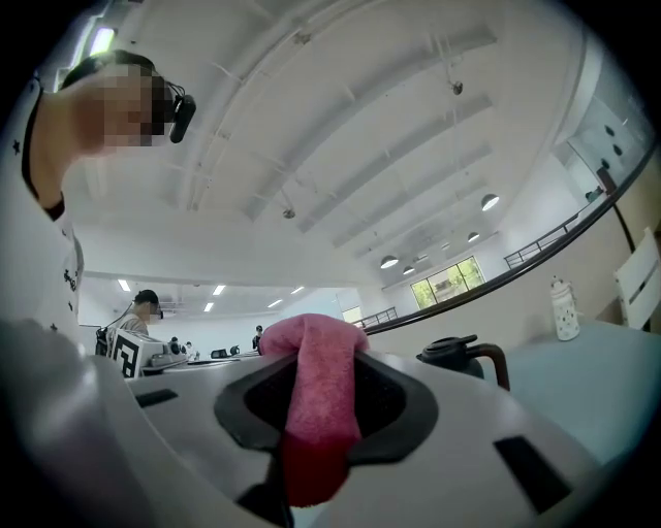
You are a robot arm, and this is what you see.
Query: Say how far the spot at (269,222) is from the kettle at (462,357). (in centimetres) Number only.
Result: 367.9
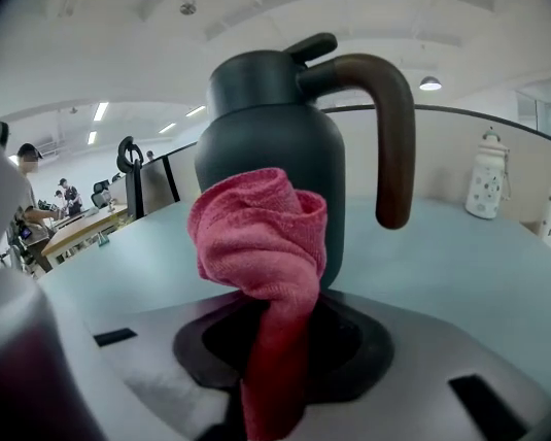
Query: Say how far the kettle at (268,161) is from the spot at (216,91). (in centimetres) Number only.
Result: 6.9
